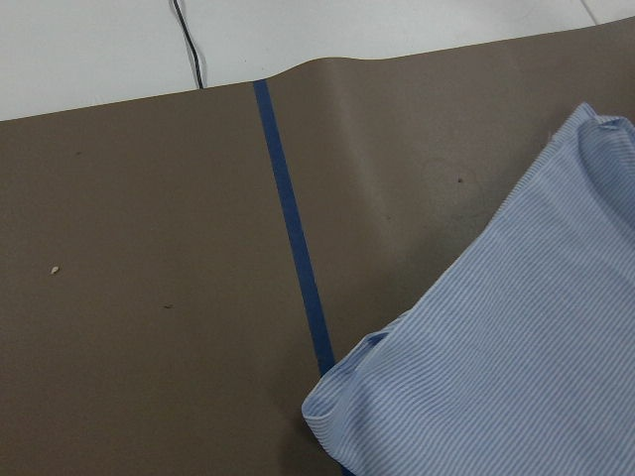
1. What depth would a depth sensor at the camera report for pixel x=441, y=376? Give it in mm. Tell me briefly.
Pixel x=441, y=376 is at a depth of 262 mm.
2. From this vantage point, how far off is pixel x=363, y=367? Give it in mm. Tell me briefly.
Looking through the camera, pixel x=363, y=367 is about 260 mm away.
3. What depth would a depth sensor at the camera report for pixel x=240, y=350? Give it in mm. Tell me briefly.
The camera is separated from pixel x=240, y=350 by 274 mm.
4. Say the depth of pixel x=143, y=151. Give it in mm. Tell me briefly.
The estimated depth of pixel x=143, y=151 from the camera is 323 mm.
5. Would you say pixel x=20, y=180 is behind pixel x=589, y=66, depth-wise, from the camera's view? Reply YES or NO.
NO
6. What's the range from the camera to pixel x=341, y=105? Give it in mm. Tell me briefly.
The camera sees pixel x=341, y=105 at a depth of 341 mm.
